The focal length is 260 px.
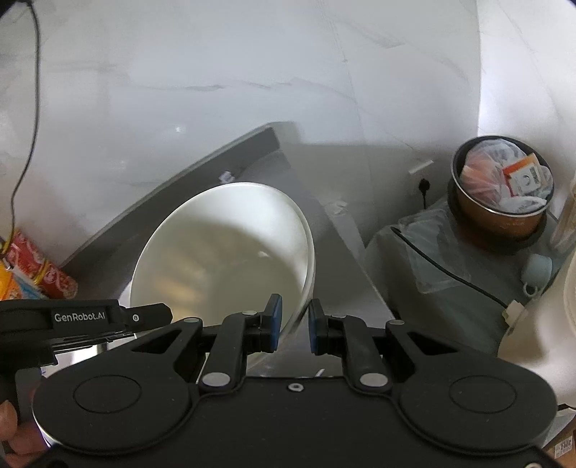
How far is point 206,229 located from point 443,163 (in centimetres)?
67.3

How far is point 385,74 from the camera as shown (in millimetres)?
427

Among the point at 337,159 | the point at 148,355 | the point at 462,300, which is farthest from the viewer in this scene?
the point at 337,159

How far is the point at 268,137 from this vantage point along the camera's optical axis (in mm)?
438

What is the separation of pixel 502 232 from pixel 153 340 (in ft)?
1.799

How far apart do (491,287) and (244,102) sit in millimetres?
559

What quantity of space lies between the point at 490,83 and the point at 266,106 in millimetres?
570

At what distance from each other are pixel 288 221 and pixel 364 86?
395 mm

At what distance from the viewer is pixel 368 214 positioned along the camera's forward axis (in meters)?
0.688

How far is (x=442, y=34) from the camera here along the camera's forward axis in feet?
1.242

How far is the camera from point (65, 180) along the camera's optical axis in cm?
35.0

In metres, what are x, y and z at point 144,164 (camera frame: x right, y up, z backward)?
(-0.253, 0.125, -0.401)

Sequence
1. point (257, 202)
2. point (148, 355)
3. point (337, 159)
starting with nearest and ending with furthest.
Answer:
point (148, 355) → point (257, 202) → point (337, 159)

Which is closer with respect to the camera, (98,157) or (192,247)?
(192,247)

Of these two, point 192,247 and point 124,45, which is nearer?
point 192,247

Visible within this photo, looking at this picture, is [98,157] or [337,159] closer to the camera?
[98,157]

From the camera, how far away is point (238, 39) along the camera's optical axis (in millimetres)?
318

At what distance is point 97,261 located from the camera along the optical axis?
1.542 feet

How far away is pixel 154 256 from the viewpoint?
202mm

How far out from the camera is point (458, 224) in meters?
0.495

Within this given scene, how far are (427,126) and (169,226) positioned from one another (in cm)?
59.7

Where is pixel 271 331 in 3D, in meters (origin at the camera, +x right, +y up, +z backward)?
(-0.008, -0.036, -0.098)

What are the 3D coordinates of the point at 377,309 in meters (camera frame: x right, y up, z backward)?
(0.082, -0.069, -0.244)
